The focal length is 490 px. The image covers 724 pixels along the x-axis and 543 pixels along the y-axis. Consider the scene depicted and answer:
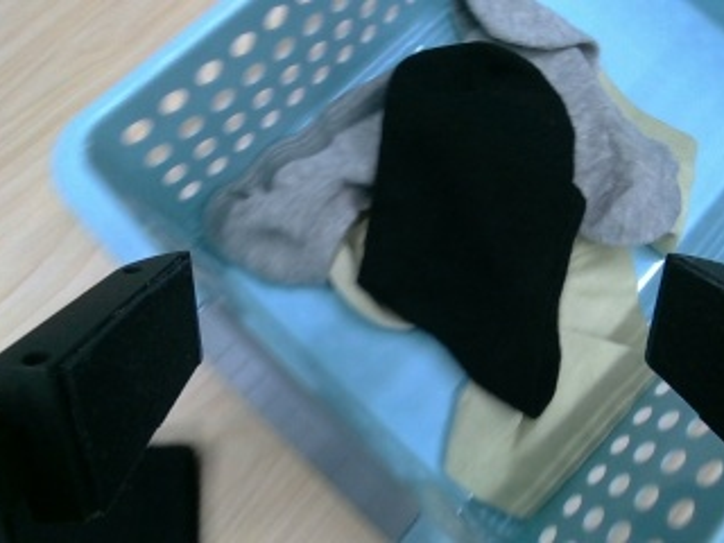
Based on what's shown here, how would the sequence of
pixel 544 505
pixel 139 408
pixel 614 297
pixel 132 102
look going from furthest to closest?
pixel 614 297 → pixel 544 505 → pixel 132 102 → pixel 139 408

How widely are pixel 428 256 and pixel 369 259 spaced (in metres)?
0.024

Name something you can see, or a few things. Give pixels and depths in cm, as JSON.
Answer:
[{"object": "piled socks", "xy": [478, 216], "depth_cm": 19.1}]

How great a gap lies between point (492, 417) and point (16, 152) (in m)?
0.242

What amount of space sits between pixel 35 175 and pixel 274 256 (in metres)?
0.121

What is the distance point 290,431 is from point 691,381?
9.2 cm

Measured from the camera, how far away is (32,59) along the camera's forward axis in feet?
0.794

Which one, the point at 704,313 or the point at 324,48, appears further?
the point at 324,48

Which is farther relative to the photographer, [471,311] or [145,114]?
[471,311]

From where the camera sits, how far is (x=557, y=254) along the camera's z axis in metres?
0.200

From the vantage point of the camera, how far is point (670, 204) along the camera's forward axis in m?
0.200

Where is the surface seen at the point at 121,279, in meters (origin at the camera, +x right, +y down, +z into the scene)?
(-0.040, 0.001, 0.084)

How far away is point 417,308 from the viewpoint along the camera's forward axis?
0.204m

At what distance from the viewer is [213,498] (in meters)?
0.203

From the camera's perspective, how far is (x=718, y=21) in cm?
24.5

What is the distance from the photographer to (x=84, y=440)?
63 millimetres

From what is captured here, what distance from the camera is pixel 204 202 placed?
8.43 inches

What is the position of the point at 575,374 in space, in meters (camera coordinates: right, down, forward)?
(0.089, 0.043, 0.199)
